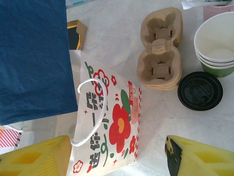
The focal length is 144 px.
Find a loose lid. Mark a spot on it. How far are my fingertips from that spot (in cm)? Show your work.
Where the fingertips would meet: pixel (117, 142), depth: about 9.3 cm
Loose lid: pixel (200, 90), depth: about 33.9 cm
Forward = object depth - fingertip depth = 33.9 - 9.3 = 24.6 cm
Right of the fingertips: about 20.0 cm
Down from the fingertips: about -3.0 cm
Distance = sqrt(forward^2 + right^2 + down^2) = sqrt(24.6^2 + 20.0^2 + (-3.0)^2) = 31.8 cm
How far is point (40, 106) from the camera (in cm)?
19.0
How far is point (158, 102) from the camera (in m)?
0.41
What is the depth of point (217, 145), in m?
0.32
